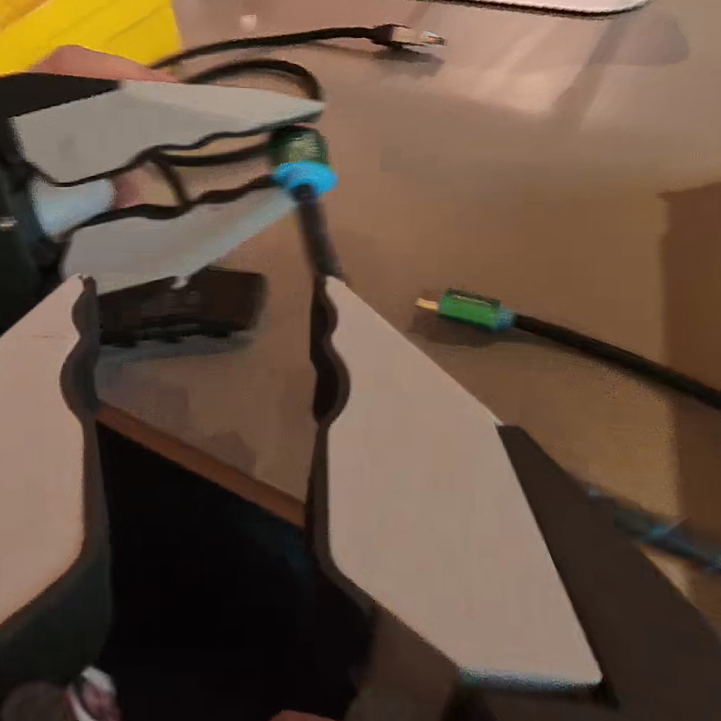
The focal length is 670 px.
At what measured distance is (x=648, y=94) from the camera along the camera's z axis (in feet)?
1.438

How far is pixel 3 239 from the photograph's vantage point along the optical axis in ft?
0.700

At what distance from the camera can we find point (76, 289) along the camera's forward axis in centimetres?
11.6

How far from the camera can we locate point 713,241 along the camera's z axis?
35.8 centimetres

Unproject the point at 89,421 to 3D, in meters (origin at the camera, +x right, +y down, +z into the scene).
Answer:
(-0.043, 0.010, 0.097)

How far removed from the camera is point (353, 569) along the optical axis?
0.244 feet

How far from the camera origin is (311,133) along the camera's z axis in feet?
0.695

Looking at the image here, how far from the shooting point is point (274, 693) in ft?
1.163

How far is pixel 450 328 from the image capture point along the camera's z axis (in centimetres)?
34.0

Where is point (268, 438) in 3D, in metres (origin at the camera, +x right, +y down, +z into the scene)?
(-0.047, 0.036, 0.308)

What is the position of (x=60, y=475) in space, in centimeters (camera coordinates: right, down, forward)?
(-3.8, 1.5, 7.7)

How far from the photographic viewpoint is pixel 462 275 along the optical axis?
0.362 metres
